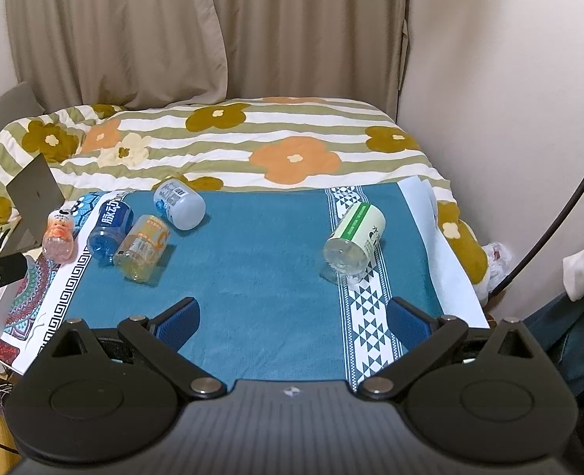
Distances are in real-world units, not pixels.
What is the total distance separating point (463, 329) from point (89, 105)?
180.2cm

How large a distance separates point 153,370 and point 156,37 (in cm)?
154.3

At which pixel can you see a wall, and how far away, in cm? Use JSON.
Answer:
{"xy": [502, 107], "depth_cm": 64.5}

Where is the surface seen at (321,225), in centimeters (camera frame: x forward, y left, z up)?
(45.3, -4.5, 1.8)

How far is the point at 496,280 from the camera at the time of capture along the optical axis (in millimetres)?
660

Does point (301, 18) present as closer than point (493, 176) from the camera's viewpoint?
No

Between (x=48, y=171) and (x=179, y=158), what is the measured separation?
19.81 inches

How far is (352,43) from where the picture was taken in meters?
1.219

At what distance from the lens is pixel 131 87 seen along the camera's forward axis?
131.0 centimetres

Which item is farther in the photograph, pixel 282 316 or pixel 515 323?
pixel 282 316

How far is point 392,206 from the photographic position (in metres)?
0.485

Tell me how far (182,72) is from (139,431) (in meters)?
1.541

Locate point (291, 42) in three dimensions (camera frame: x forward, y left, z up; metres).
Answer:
(1.208, 0.003, 0.957)

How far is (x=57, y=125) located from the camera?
40.67 inches

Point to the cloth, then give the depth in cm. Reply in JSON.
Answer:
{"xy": [255, 264], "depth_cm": 39.7}

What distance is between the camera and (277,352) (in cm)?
31.0

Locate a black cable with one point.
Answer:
(556, 223)

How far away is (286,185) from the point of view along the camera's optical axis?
0.826m

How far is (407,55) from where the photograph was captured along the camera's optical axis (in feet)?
3.761

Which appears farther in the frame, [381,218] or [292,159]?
[292,159]
